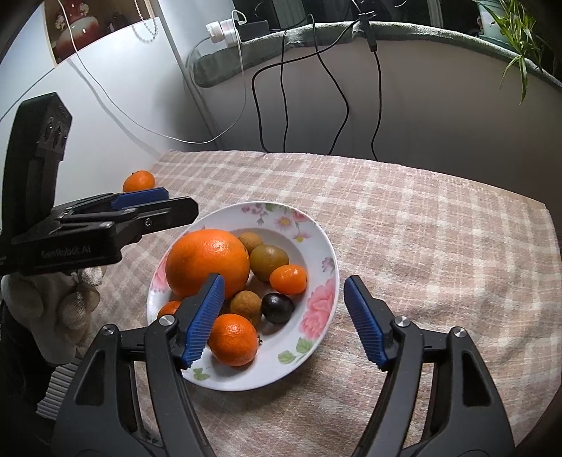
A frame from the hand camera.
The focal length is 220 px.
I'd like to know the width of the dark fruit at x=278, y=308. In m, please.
0.025 m
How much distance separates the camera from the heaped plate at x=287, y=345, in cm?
13.3 cm
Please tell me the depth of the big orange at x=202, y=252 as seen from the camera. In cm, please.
15.0 cm
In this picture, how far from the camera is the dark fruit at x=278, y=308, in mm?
152 mm
